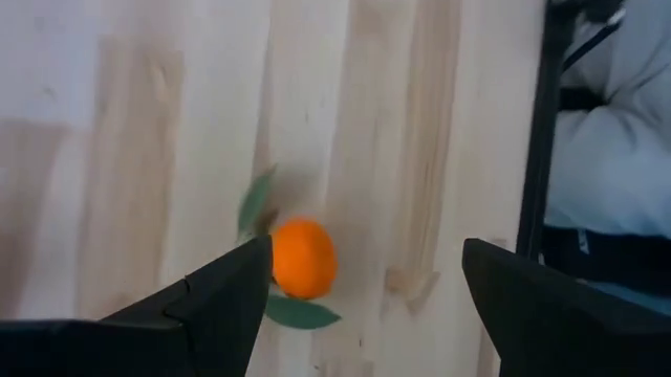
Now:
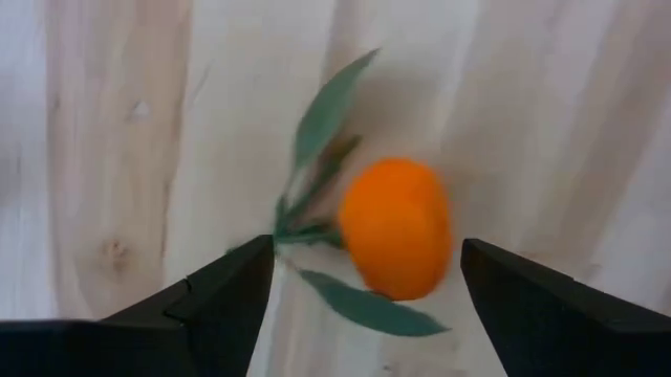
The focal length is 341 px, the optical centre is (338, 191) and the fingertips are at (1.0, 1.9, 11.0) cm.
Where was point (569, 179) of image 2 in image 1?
[404, 222]
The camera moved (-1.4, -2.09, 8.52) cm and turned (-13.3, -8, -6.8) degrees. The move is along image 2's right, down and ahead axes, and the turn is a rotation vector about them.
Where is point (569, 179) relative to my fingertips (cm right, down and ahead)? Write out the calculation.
Match in image 1: (404, 222)
Lens distortion: small
With the camera's turn undone = (404, 222) rotated by (13.3, 8, 6.8) degrees = (456, 153)
Shift in x = 456 - 569 = -113 px
Pixels from centre = 456 - 338 = 118 px
Depth = (focal length * move right - pixels from centre * move ahead) / shift = (341 * (-1.4) - 118 * 8.52) / (-113) = (-477.4 - 1005.36) / (-113) = -1482.76 / (-113) = 13.1 cm
Right of the camera ~ 9.0 cm
Down from the camera ~ -0.5 cm
Offset = (right, down, depth) - fingertips = (9.0, -0.5, 13.1) - (1.0, 1.9, 11.0) = (8.0, -2.4, 2.1) cm
Would the fingertips close on that exact spot? no
